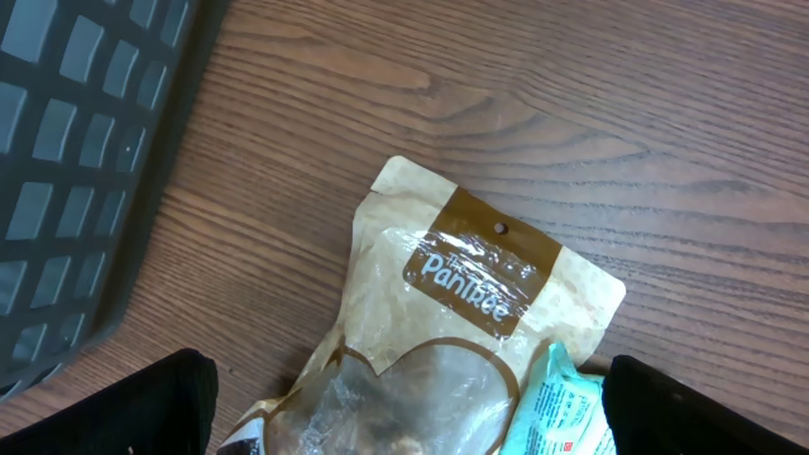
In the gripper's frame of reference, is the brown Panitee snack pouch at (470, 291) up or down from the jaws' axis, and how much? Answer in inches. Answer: Down: 2.3 in
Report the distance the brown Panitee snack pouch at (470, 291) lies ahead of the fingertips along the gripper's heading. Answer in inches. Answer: ~4.6 in
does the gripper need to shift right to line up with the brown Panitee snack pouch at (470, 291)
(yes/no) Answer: Yes
